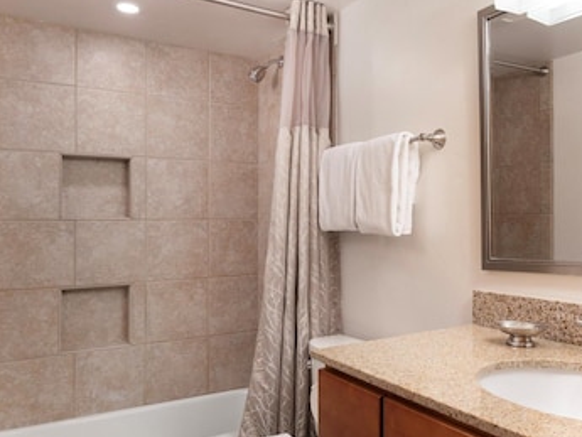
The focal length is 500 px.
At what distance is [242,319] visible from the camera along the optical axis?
303 centimetres

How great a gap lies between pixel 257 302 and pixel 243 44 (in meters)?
1.47

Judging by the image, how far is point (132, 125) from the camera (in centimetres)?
279

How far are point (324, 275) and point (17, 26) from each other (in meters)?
1.86

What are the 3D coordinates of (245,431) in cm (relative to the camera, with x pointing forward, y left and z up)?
(214, 18, -89)

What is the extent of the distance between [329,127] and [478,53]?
2.82 ft

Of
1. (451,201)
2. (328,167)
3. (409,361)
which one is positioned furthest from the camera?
(328,167)

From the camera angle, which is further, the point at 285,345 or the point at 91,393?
the point at 91,393

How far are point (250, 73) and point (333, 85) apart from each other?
0.81 m

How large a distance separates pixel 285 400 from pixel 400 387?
1.29m

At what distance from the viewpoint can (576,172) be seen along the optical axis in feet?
4.14

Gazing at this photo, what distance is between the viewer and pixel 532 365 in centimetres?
109

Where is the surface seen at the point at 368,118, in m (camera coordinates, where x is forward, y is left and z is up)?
(2.10, -0.33, 0.42)

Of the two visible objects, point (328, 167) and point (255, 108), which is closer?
point (328, 167)

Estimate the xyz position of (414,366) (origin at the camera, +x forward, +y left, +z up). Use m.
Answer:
(1.07, -0.27, -0.33)

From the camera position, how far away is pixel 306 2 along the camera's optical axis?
2217 mm

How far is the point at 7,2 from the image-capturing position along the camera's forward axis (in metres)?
2.43

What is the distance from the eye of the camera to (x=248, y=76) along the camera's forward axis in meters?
3.05

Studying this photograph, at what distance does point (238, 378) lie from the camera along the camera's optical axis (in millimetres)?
3002

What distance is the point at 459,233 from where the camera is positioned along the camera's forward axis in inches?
64.2

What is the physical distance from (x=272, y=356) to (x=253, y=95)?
1645mm

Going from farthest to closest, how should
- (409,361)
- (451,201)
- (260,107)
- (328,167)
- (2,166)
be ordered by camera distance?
1. (260,107)
2. (2,166)
3. (328,167)
4. (451,201)
5. (409,361)
